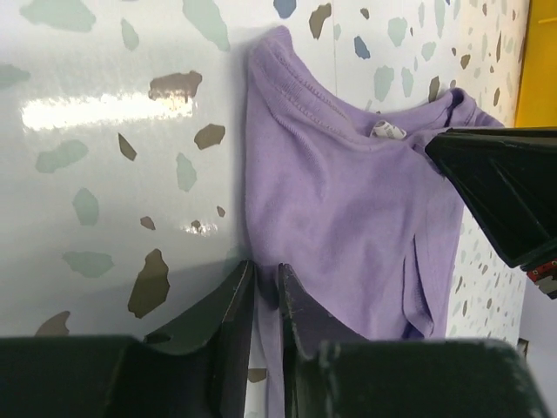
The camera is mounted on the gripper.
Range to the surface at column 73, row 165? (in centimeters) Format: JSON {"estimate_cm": 10.0}
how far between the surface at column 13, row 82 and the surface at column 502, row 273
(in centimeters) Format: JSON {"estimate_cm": 55.3}
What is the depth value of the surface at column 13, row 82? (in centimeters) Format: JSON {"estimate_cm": 8.8}
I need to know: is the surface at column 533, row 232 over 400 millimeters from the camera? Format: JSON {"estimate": false}
